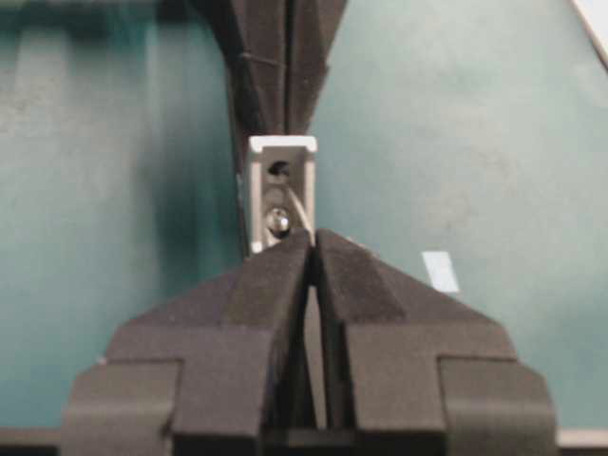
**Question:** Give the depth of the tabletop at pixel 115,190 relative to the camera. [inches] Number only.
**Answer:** 8.9

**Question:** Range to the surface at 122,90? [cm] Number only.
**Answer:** 25.6

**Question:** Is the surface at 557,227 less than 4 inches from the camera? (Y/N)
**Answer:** N

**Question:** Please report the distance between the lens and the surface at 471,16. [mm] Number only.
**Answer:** 330

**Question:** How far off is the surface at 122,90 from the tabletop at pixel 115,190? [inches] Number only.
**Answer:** 2.1

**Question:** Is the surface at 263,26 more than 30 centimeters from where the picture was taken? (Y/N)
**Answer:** N

